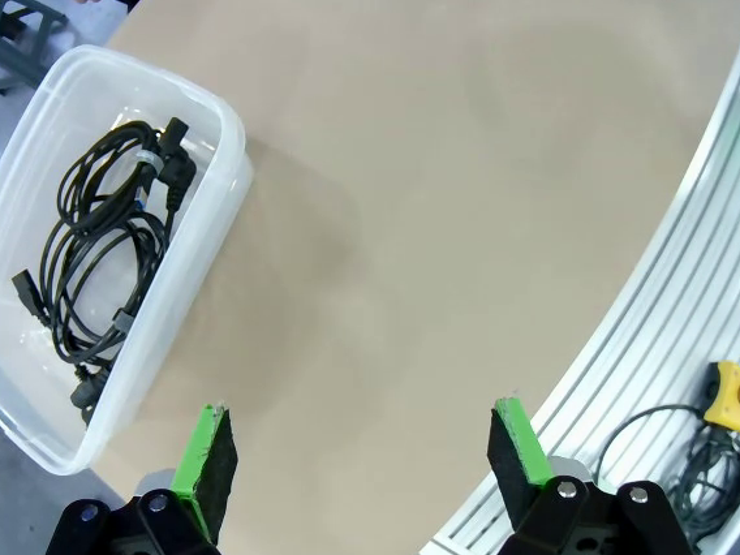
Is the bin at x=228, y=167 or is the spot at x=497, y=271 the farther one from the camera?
The spot at x=497, y=271
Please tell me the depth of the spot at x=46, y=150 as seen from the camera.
Approx. 358 millimeters
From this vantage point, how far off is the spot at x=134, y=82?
Approx. 342 millimeters
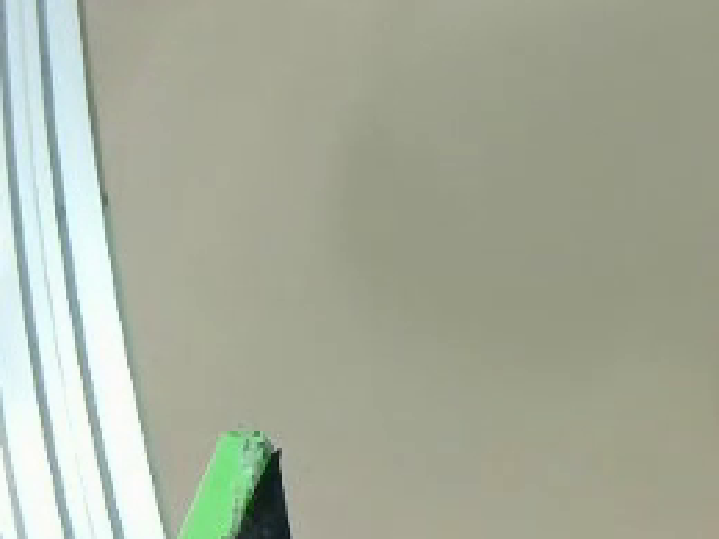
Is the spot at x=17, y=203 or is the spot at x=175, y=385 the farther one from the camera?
The spot at x=17, y=203
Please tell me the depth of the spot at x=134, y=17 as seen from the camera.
Approx. 461 millimeters
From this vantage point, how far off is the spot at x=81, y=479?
Approx. 549 millimeters
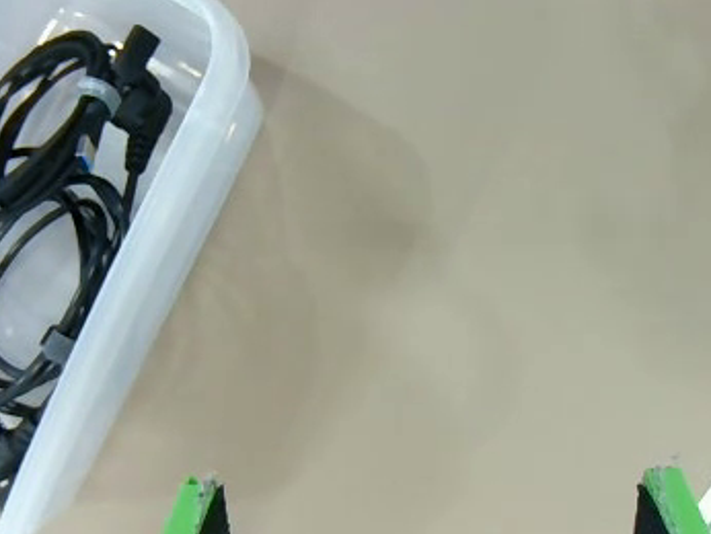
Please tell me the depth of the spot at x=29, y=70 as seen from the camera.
Approx. 416 millimeters
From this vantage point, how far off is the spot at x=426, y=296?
Approx. 408 millimeters
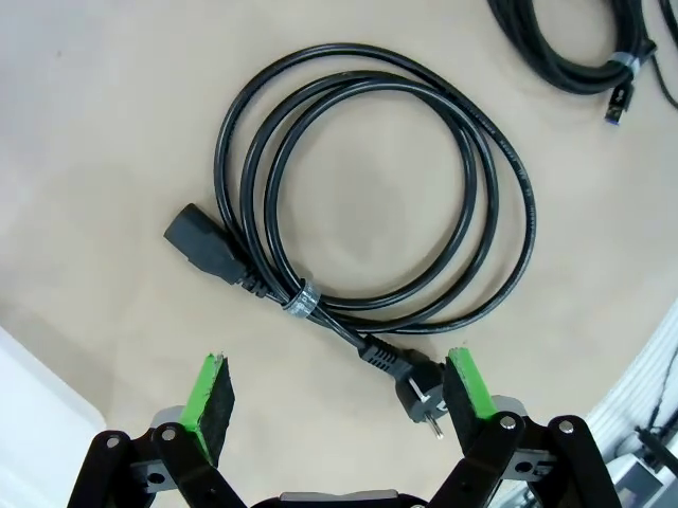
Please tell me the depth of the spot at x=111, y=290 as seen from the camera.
Approx. 200 millimeters
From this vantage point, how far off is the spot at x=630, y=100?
Approx. 184 millimeters
